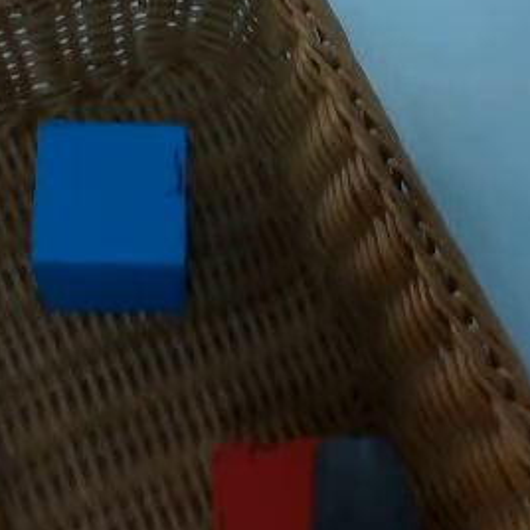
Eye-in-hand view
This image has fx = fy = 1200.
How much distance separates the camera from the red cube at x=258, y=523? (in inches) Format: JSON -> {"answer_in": 13.7}
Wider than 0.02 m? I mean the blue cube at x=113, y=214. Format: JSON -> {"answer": true}
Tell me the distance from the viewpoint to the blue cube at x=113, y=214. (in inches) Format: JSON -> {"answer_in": 15.1}
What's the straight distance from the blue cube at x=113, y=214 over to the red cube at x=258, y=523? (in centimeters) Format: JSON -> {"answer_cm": 10.5}
